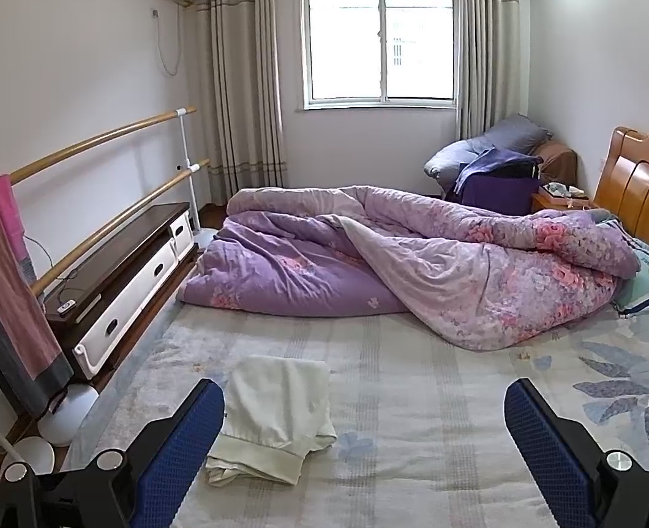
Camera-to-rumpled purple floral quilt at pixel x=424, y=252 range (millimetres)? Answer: 1210
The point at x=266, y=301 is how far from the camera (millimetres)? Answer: 1190
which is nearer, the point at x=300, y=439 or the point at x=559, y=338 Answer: point at x=300, y=439
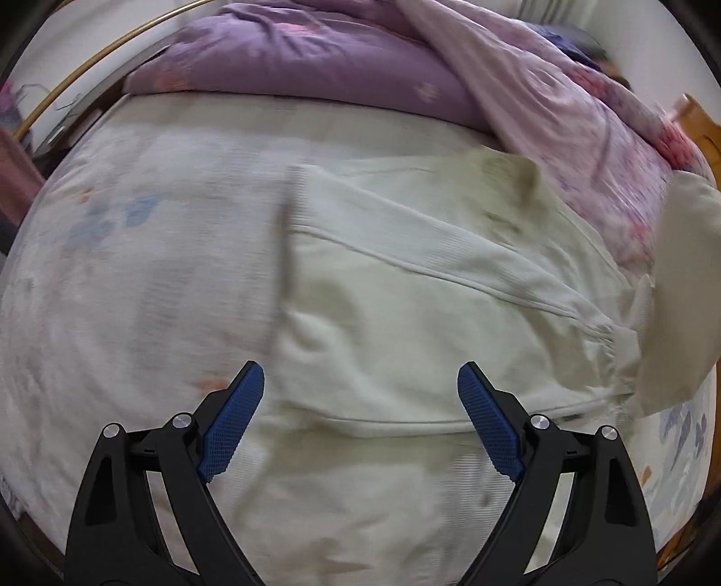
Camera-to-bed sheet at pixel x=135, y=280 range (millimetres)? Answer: 182
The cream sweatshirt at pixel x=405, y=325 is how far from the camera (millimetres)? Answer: 195
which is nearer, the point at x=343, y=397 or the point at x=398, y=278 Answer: point at x=343, y=397
